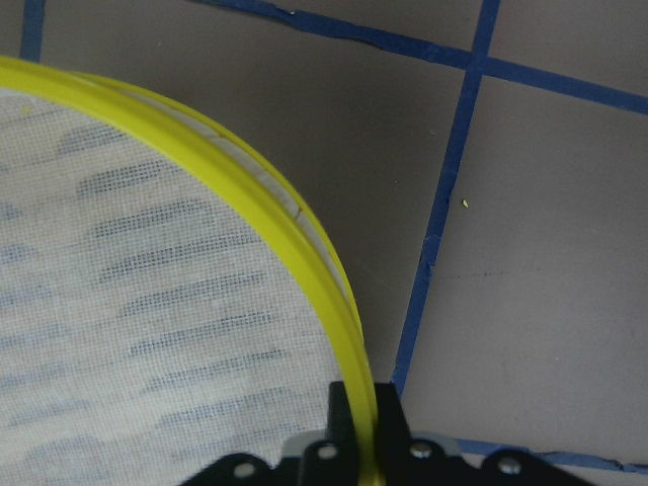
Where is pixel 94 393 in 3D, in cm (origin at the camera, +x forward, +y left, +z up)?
(16.5, 8.1, -5.3)

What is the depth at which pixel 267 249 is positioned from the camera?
15.0cm

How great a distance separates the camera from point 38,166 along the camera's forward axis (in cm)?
14.7

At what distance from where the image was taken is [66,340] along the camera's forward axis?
16.1 cm

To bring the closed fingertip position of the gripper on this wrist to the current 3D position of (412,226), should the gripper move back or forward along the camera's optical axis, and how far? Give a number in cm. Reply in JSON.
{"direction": "forward", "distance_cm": 12.2}

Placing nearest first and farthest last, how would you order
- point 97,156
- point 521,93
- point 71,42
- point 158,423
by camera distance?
point 97,156 → point 158,423 → point 71,42 → point 521,93

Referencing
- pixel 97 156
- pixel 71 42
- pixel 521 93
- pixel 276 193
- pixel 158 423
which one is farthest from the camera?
pixel 521 93

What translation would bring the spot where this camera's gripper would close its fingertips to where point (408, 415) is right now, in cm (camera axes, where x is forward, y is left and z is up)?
(15.0, -4.2, -5.6)

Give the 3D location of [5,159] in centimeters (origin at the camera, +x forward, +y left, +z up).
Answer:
(14.5, 9.9, 2.6)

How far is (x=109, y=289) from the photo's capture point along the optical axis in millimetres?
158

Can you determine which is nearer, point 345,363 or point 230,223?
point 345,363

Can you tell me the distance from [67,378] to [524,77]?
10.62 inches

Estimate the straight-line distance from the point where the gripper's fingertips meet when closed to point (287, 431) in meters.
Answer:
0.028

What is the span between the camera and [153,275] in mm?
156

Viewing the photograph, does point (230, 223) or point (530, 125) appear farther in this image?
point (530, 125)

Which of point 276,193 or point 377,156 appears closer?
point 276,193

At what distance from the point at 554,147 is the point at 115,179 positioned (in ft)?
0.798

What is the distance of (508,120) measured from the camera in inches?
10.77

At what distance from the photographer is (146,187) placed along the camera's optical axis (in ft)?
0.487

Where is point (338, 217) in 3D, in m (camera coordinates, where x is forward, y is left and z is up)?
(0.277, -0.007, 0.015)

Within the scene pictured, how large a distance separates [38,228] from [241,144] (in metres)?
0.072

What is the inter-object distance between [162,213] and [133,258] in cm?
1.9

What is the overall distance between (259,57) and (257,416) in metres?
0.185

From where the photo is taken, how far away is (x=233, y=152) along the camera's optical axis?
11.6 centimetres

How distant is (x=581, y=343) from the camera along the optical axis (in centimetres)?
31.0

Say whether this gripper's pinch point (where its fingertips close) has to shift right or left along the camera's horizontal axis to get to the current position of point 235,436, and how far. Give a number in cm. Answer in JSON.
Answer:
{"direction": "left", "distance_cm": 4.4}

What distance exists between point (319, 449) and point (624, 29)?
0.946ft
